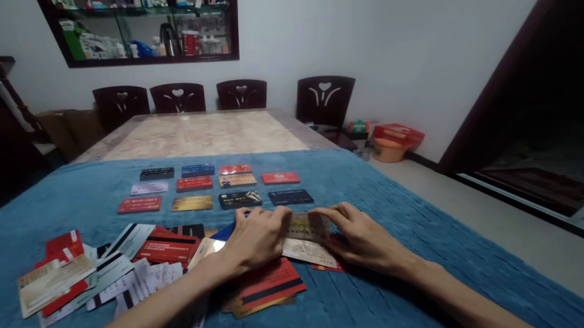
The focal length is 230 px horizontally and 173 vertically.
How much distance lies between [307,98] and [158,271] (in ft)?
6.29

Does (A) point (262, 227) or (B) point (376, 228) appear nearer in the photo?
(A) point (262, 227)

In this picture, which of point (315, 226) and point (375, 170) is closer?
point (315, 226)

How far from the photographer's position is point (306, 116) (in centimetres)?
201.6

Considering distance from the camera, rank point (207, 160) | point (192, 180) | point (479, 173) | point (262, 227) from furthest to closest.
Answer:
point (479, 173) → point (207, 160) → point (192, 180) → point (262, 227)

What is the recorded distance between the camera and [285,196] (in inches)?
20.76

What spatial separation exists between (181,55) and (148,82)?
37.6 cm

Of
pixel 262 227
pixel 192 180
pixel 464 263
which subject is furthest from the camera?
pixel 192 180

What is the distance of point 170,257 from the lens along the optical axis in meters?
0.32

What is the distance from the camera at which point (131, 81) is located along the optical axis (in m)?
1.56

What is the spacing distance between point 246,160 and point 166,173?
237mm

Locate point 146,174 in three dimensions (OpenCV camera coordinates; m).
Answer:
(-0.388, 0.039, 0.551)

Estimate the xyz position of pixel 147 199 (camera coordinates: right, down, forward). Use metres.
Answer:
(-0.316, 0.107, 0.454)

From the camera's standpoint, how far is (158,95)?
163.8 cm

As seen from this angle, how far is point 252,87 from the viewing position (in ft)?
6.12

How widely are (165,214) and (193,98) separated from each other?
63.55 inches

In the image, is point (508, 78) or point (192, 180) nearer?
point (192, 180)

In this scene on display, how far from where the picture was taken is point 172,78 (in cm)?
164.1

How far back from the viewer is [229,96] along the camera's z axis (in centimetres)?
182.4

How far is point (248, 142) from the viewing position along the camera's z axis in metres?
0.87

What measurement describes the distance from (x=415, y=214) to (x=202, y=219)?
40.7cm

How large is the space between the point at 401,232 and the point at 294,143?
0.51 meters

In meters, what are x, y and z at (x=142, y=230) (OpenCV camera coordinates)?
(-0.259, 0.158, 0.358)
